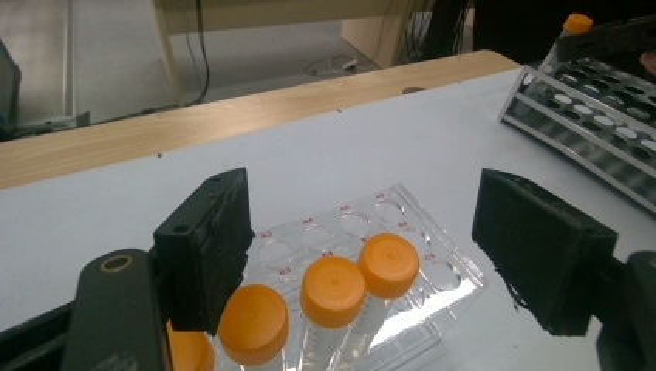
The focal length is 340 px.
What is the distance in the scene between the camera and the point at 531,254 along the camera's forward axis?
0.080 metres

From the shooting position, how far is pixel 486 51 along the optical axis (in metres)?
0.618

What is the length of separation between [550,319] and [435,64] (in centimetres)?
55.6

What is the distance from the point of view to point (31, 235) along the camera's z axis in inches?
9.62

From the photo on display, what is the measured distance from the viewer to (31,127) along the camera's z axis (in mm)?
1344

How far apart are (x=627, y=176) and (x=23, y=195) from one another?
1.776 ft

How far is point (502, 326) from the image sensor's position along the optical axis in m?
0.228

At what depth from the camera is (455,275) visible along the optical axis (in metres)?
0.172

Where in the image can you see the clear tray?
(433, 269)

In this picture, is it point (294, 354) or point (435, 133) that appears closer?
point (294, 354)

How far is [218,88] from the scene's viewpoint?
171.0cm

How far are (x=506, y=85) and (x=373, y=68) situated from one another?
5.403 feet

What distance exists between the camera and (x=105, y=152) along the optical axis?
1.123 ft

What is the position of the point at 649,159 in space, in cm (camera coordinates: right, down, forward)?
(29.4, -2.4, 30.5)

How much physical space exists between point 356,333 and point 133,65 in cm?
207.9

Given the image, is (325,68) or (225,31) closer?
(325,68)

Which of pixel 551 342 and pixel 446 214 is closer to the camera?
pixel 551 342

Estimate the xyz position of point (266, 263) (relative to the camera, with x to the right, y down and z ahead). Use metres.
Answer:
(-0.030, 0.039, 0.168)
